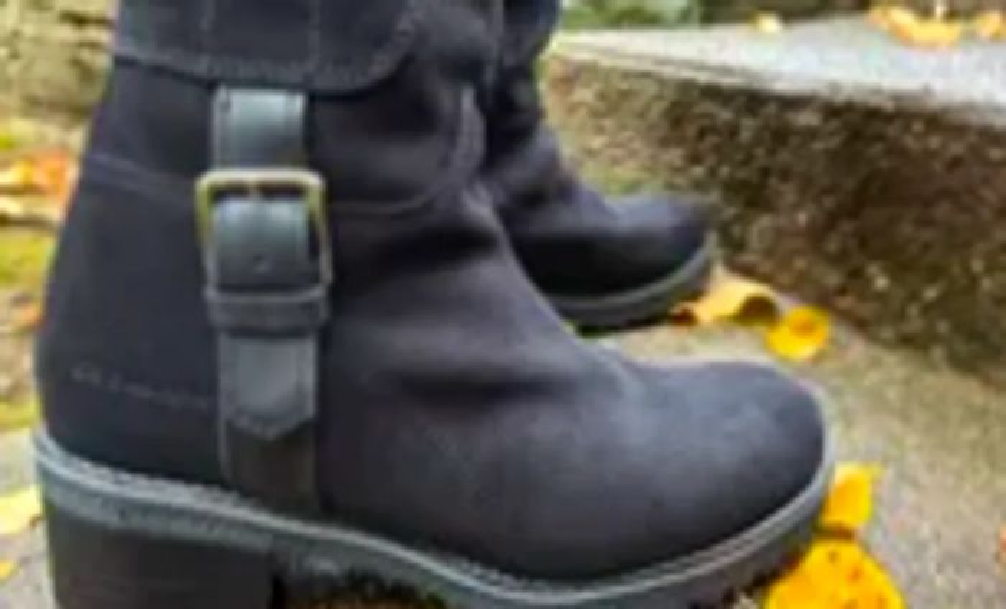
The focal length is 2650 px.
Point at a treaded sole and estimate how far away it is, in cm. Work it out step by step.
Location: (640, 296)
Opposite edges: (569, 321), (712, 272)
Size in pixels = sqrt((712 - 569)**2 + (321 - 272)**2) = 151 px
True size ~ 7.1 cm
Depth = focal length * true size / size in pixels = 2650 * 7.1 / 151 = 124.6 cm
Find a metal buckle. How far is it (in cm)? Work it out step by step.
Location: (266, 194)
Opposite edges: (197, 183), (326, 214)
Size in pixels = sqrt((326 - 197)**2 + (214 - 183)**2) = 133 px
True size ~ 4.5 cm
Depth = focal length * true size / size in pixels = 2650 * 4.5 / 133 = 89.7 cm
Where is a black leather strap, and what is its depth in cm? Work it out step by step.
Location: (266, 293)
Opposite edges: (255, 89), (275, 503)
Size in pixels = sqrt((275 - 255)**2 + (503 - 89)**2) = 414 px
True size ~ 14.0 cm
Depth = focal length * true size / size in pixels = 2650 * 14.0 / 414 = 89.6 cm
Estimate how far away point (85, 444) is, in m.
0.941
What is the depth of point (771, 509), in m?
0.953
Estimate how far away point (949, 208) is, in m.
1.187
